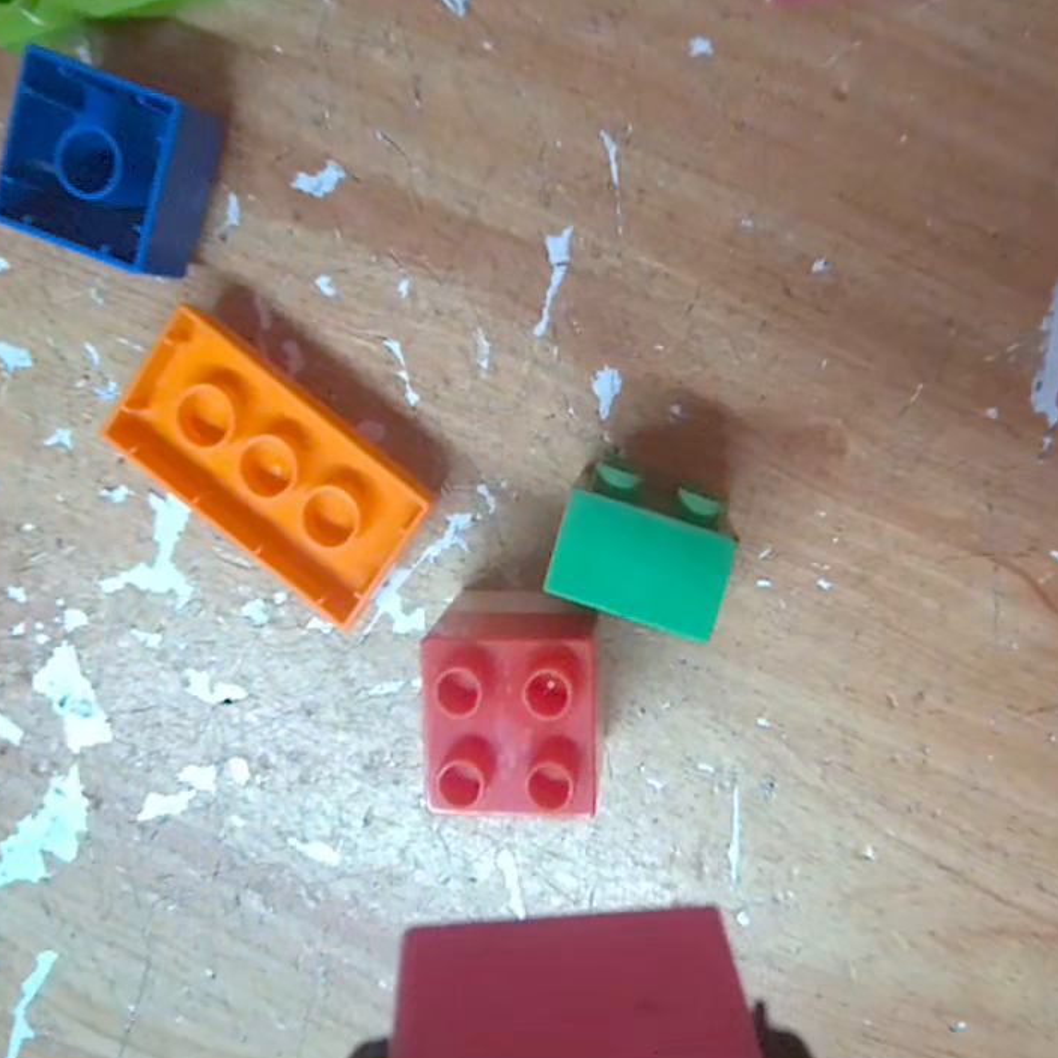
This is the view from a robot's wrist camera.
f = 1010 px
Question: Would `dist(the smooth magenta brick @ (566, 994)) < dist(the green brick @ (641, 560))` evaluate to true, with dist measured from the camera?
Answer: yes

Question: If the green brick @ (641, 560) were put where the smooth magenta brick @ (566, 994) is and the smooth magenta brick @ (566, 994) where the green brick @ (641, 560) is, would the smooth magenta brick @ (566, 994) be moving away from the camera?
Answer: yes

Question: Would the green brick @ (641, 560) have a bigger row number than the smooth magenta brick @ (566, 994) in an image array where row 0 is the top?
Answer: no

